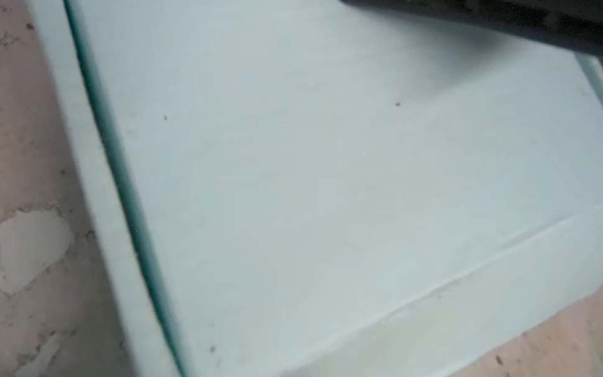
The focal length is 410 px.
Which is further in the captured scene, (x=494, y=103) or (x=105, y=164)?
(x=494, y=103)

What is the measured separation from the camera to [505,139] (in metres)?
0.119

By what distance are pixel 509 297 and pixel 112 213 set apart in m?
0.109

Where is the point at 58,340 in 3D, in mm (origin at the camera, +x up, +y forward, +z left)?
(-36, 97, 62)

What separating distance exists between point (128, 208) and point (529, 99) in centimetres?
11.0

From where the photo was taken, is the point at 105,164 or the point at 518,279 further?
the point at 518,279

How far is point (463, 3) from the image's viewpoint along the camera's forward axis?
4.06 inches

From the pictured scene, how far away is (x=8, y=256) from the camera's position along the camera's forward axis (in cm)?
9.6

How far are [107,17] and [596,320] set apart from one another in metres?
0.199

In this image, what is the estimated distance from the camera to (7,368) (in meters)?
0.091

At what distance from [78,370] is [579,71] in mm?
161

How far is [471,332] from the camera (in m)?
0.127

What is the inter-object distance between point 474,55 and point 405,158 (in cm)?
3.9

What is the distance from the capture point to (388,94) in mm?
110

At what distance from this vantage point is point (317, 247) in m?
0.091

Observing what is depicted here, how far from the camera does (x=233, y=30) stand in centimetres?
9.9

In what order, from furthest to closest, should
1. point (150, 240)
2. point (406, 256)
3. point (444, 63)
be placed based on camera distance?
point (444, 63) → point (406, 256) → point (150, 240)

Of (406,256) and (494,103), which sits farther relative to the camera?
(494,103)

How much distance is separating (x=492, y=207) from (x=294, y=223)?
0.165 ft

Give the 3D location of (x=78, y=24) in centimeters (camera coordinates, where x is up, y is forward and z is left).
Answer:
(3.4, 8.4, 5.0)

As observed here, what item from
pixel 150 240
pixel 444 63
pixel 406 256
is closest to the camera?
pixel 150 240

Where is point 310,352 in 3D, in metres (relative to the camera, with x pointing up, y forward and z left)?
(-0.030, 0.084, -0.001)

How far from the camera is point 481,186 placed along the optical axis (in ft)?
0.365
